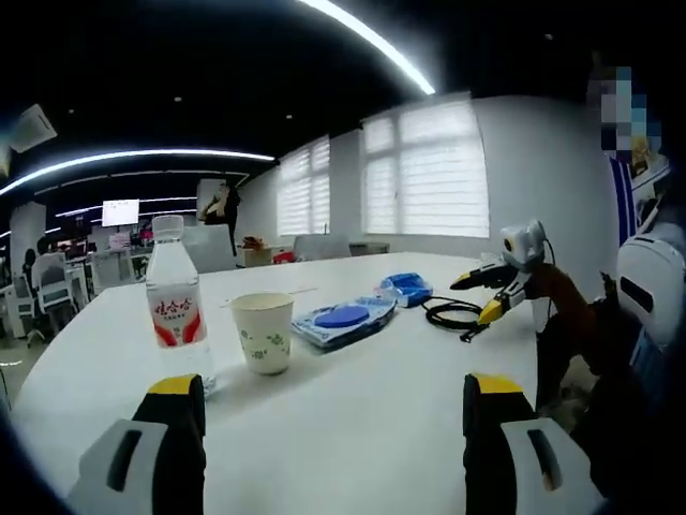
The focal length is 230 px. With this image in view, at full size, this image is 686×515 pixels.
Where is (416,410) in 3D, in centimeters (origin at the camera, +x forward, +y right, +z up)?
(17.0, 6.8, -12.3)

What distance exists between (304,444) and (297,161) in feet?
14.626

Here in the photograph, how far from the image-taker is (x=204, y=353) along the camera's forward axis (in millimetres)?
172

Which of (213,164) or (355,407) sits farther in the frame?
(213,164)

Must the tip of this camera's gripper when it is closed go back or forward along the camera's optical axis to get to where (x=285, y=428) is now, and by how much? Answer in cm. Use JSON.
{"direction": "forward", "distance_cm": 2.7}

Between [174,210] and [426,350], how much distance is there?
20.695ft

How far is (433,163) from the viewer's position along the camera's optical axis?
86.18 inches

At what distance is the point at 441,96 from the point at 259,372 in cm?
303.9

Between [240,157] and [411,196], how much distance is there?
3.495m

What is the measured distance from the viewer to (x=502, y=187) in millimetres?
1700

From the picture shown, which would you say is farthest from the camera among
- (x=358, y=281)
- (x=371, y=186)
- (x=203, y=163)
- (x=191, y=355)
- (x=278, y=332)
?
(x=203, y=163)

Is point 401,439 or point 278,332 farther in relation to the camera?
point 278,332

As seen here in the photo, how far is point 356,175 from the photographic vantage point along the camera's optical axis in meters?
2.956

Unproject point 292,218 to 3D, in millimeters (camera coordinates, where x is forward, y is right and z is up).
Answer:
(4186, -927, 1035)

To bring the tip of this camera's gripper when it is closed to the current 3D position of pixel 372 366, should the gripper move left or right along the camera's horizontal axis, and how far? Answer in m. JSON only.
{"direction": "right", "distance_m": 0.040}

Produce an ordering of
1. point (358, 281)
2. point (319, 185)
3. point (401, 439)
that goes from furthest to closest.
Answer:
point (319, 185) → point (358, 281) → point (401, 439)

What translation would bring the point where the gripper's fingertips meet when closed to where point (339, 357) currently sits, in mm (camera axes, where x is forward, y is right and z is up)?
(150, 1, -56)

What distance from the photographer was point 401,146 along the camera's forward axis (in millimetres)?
2424

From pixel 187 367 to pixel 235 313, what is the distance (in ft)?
0.251

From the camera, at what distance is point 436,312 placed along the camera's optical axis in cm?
42.1

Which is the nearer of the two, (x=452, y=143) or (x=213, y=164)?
(x=452, y=143)

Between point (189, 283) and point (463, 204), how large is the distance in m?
2.453

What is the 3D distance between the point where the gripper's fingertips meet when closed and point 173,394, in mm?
90

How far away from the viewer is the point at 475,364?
0.753ft

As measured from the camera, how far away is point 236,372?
225 millimetres

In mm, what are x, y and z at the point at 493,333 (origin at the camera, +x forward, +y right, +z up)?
(305, 252, -99)

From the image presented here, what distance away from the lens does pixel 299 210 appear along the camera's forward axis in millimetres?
3996
